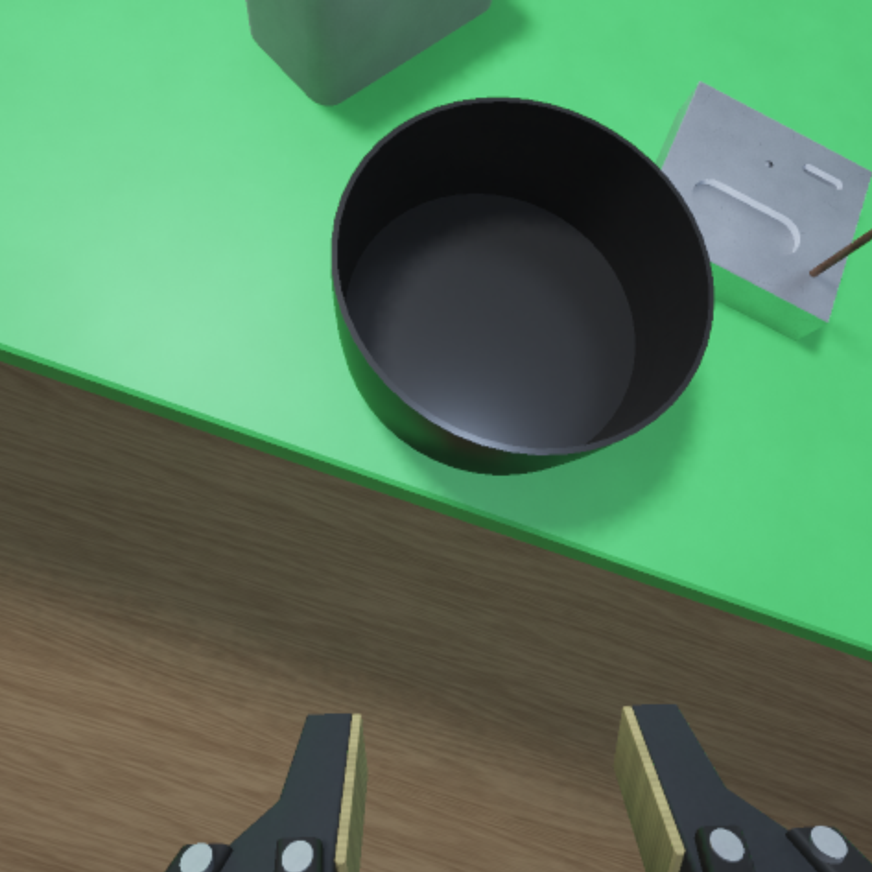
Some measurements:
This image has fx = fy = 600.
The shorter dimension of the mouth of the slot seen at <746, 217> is 2 cm.
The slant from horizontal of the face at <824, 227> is 0°.
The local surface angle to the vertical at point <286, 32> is 0°.
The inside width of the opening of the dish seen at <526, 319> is 14 cm.
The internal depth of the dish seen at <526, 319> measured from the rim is 5 cm.
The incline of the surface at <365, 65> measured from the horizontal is 90°.
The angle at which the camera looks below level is 72°.
